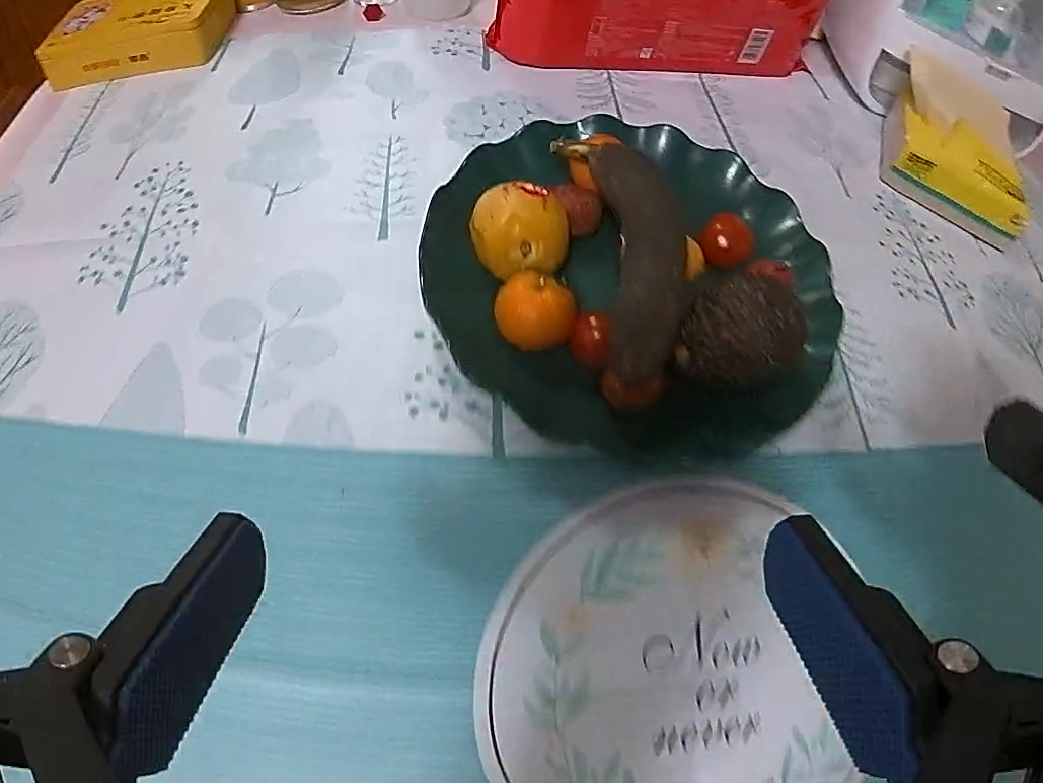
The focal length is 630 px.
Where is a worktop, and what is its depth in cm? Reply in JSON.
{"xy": [157, 229], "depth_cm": 35.6}
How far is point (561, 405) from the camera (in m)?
0.297
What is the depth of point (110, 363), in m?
0.304
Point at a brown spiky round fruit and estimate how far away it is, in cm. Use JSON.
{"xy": [745, 326], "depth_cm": 27.7}
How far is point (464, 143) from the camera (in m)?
0.411
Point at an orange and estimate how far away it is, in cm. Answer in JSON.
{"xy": [534, 310], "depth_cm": 30.0}
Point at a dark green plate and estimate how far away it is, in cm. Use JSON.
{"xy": [794, 233], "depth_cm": 35.8}
